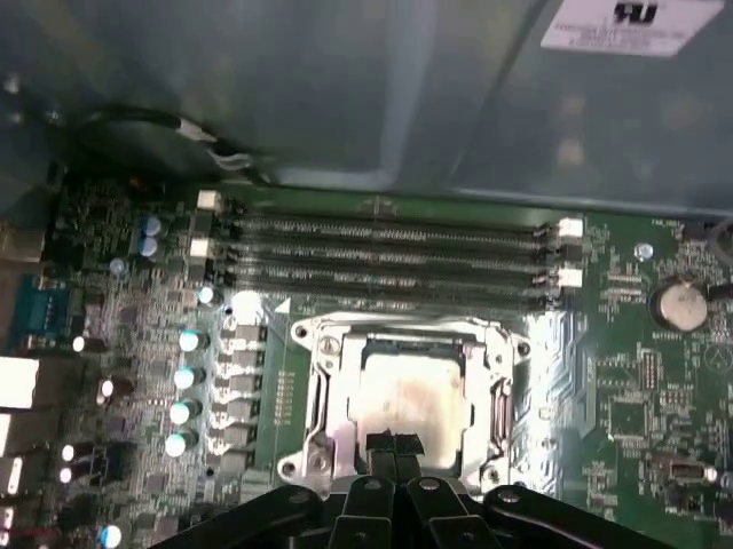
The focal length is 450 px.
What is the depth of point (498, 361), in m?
0.190
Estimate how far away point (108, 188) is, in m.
0.205
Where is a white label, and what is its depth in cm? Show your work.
Pixel: (653, 29)
Edges: (549, 28), (702, 28)
Span in pixels = 702 - 549 = 153 px
Real span ≈ 3.1 cm
Depth = focal length · real span / span in pixels = 450 · 3.1 / 153 = 9.1 cm
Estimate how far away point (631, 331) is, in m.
0.197
